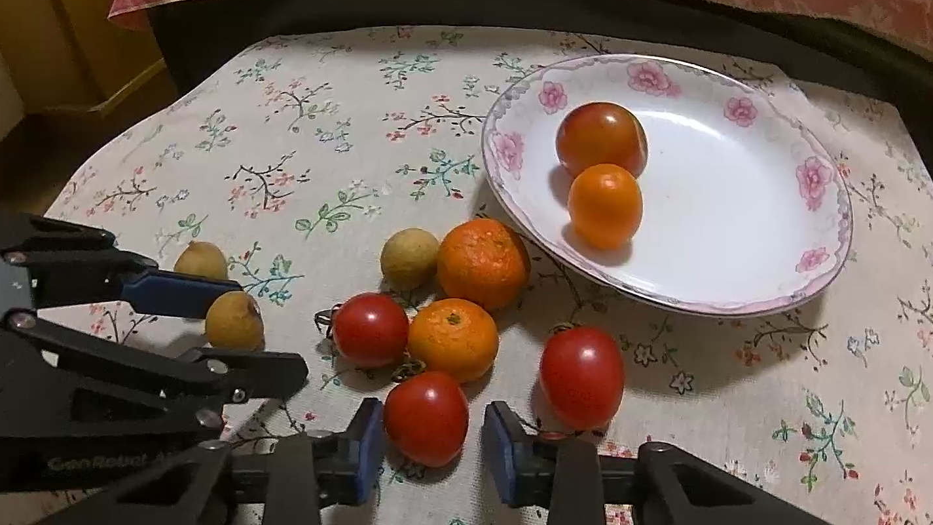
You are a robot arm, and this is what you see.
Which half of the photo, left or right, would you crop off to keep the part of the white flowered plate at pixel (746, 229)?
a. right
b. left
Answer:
b
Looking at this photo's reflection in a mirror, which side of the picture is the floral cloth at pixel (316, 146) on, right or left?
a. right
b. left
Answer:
a
